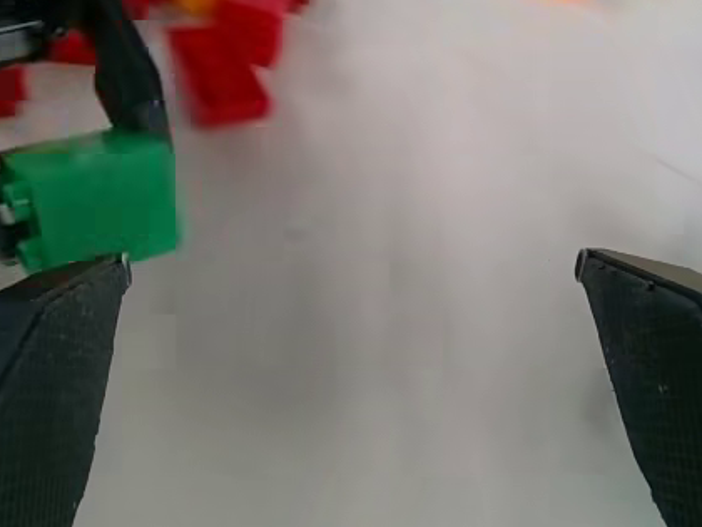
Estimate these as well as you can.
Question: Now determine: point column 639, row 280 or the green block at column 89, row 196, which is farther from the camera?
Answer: The green block at column 89, row 196 is further.

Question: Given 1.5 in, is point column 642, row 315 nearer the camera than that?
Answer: no

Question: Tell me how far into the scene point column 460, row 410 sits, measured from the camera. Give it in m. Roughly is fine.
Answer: The camera is 0.22 m from point column 460, row 410.

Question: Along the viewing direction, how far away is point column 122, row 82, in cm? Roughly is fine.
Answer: 19 cm from the camera.

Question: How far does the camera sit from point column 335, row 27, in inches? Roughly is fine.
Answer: 14 in, roughly.

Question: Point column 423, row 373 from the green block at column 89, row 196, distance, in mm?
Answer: ~123 mm

